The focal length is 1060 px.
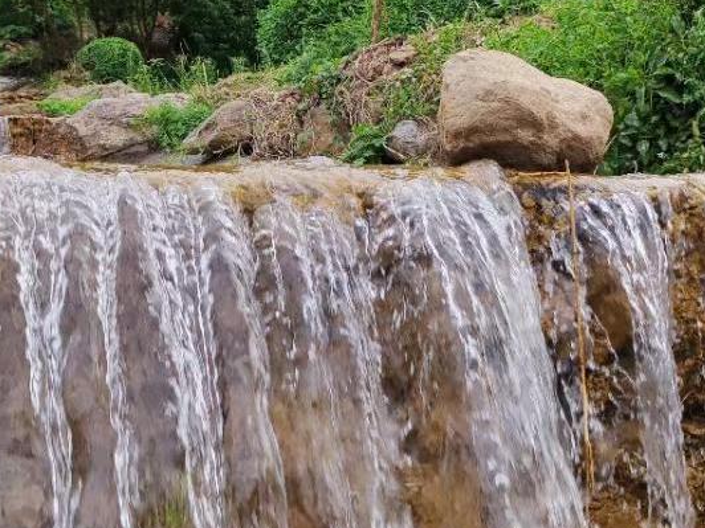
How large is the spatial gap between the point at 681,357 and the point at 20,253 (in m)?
2.05

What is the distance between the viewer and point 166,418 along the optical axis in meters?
2.74

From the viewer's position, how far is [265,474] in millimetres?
2749

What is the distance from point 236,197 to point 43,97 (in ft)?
36.4

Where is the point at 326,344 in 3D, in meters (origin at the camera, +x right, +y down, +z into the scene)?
(-0.07, 0.23, 2.98)

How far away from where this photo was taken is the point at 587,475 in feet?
10.6

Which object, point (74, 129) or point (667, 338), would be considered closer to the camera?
point (667, 338)

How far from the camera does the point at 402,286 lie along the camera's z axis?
311cm

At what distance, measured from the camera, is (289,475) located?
2.78m

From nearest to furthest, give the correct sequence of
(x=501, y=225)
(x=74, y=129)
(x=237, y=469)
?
1. (x=237, y=469)
2. (x=501, y=225)
3. (x=74, y=129)

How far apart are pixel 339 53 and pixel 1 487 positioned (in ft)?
23.2

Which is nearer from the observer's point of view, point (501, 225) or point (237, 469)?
point (237, 469)

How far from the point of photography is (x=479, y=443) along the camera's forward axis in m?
2.94

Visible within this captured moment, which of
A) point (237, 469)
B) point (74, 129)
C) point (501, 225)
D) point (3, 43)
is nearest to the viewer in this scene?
point (237, 469)

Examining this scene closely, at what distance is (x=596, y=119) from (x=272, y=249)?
1.59 meters

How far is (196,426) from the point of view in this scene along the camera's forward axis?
276 centimetres

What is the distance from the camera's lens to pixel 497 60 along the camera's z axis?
3.99 metres

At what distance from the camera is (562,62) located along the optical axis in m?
6.04

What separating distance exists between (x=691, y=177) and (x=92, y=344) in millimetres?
2119

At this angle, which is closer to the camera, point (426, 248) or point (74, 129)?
point (426, 248)

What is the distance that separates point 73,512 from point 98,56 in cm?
1204

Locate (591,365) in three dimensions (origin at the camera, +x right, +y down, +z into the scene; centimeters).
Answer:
(74, 32, 333)

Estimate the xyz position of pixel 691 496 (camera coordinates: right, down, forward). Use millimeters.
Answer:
(1046, 723, 3291)
